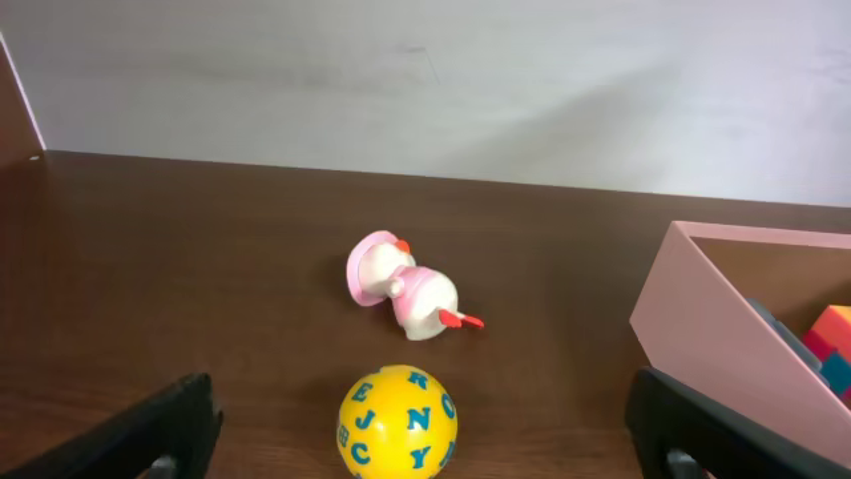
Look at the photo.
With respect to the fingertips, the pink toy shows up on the left side of the frame.
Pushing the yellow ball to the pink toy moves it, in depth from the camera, farther
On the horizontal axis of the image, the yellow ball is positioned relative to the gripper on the left.
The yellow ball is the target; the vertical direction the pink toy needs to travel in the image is down.
